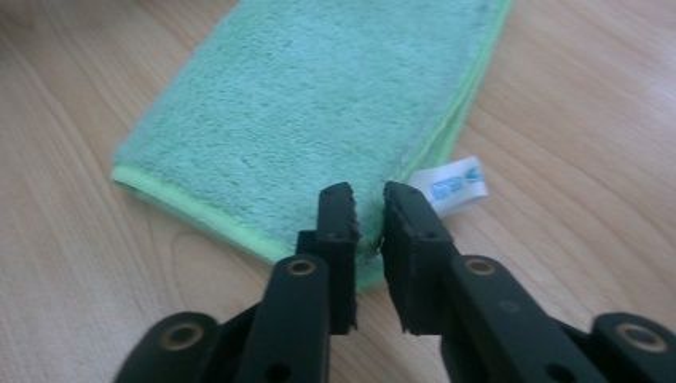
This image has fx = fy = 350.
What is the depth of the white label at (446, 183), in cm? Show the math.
Physical size ≈ 1.3 cm
Endpoints: (442, 167), (454, 210)
Size in the image = √((454 - 442)² + (210 - 167)²) = 45 px
Depth = focal length · physical size / size in the image = 350 · 1.3 / 45 = 10.1 cm
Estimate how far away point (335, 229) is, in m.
0.078
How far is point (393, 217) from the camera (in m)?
0.087
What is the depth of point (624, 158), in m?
0.140
